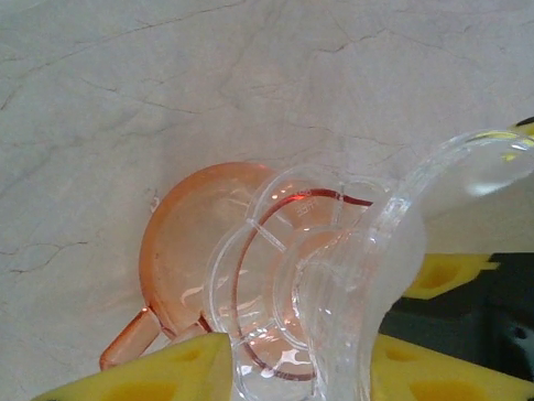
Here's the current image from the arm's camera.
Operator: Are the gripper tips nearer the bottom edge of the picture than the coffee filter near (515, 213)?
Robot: yes
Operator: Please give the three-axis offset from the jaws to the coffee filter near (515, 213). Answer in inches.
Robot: 2.4in to the right, then 0.7in up, then 1.3in forward
